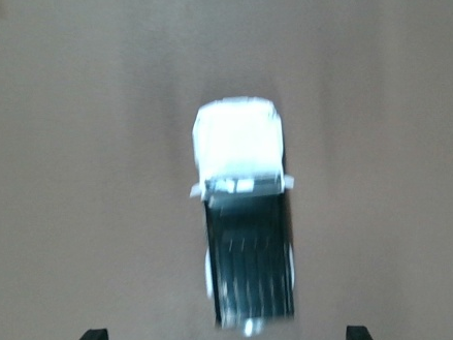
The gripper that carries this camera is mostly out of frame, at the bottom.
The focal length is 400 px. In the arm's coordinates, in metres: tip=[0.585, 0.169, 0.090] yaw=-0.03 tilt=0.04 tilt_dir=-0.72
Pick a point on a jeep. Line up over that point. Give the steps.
Jeep: pixel (244, 233)
Spot straight below the gripper: (233, 282)
Gap right in the picture ≈ 0.006 m
Gap up in the picture ≈ 0.028 m
Picture right, in the arm's axes = (cos(yaw), sin(yaw)) = (cos(-0.03), sin(-0.03)) = (1.000, -0.030)
Picture up, in the arm's axes = (-sin(yaw), cos(yaw)) = (0.030, 1.000)
Move = gap right * picture right + gap up * picture up = 0.006 * (1.000, -0.030) + 0.028 * (0.030, 1.000) = (0.007, 0.028) m
New position = tip + move = (0.585, 0.169) + (0.007, 0.028) = (0.592, 0.197) m
Distance to move = sqrt(0.007^2 + 0.028^2) = 0.029 m
Lined up to begin with (within 0.02 m)? 0.029 >= 0.02, so no
